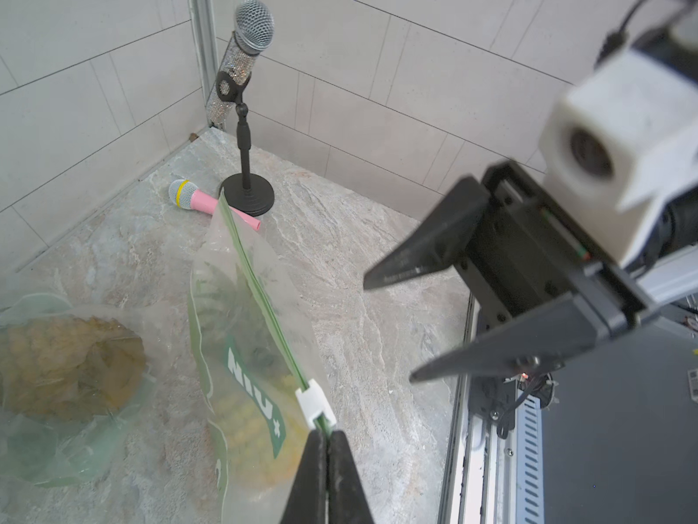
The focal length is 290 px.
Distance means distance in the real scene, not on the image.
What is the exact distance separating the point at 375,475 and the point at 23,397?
0.41 meters

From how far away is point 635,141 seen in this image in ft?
0.27

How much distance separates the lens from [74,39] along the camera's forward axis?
16.12 inches

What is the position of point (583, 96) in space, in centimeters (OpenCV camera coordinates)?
(6.8, -4.5, 9.2)

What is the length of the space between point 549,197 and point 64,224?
2.254 feet

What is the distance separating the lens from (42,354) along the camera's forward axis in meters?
0.28

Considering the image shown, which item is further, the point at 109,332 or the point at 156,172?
the point at 156,172

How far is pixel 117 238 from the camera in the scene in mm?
488

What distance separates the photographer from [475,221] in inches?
7.13

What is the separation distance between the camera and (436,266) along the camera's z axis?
7.90 inches

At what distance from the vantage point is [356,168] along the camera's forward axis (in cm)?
72.9

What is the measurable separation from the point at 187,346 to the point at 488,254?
0.42 metres

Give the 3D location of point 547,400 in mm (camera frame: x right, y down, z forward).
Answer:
(336, 222, 509)

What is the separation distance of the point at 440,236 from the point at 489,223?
0.104 ft

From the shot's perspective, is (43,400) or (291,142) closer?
(43,400)

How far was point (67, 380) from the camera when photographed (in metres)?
0.27

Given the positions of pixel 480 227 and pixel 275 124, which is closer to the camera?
pixel 480 227

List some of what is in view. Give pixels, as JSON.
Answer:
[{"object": "green zip strip", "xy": [258, 291]}, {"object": "zip-top bag", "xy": [237, 316]}, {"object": "white slider", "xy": [314, 405]}]
